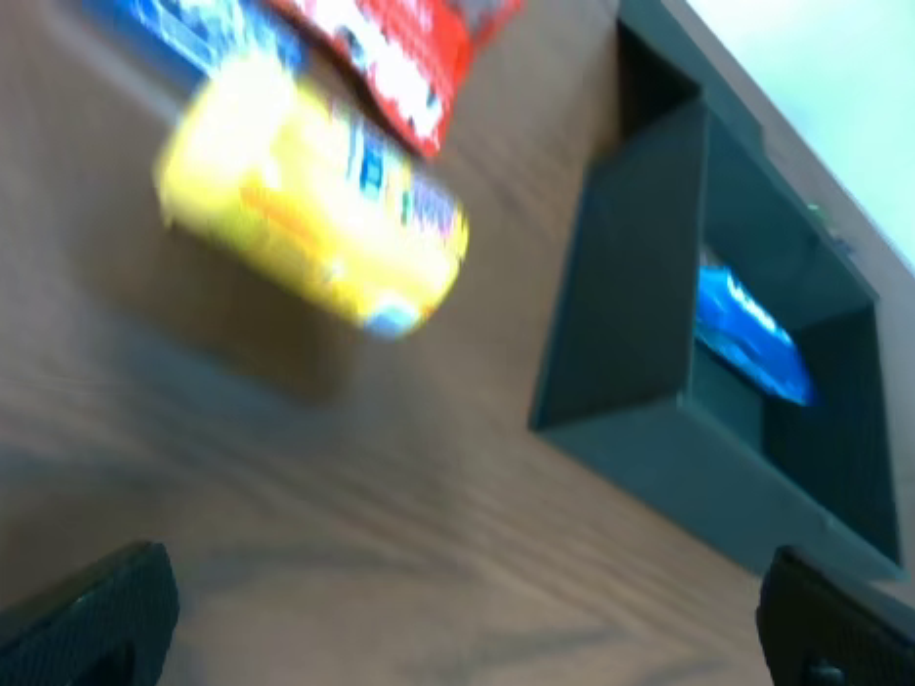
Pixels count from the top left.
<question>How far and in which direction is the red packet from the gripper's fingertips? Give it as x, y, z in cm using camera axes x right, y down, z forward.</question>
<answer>(-2.3, -16.7, 17.4)</answer>
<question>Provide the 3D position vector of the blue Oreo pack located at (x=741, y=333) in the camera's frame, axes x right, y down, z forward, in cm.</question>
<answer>(16.5, -1.2, 37.6)</answer>
